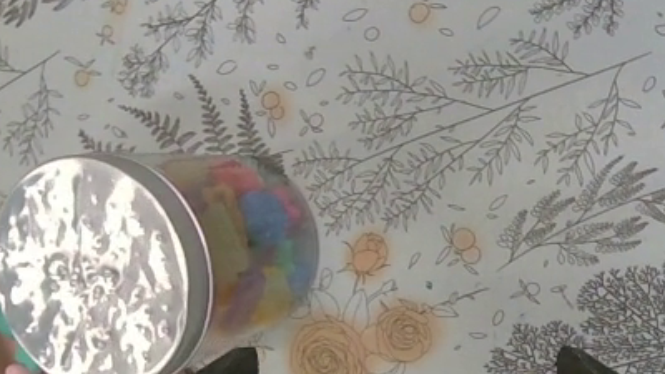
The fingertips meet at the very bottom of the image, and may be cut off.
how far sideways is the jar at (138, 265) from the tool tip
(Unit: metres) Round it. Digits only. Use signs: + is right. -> -0.09
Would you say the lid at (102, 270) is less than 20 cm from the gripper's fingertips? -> Yes
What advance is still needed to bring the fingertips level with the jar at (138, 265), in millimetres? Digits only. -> 61
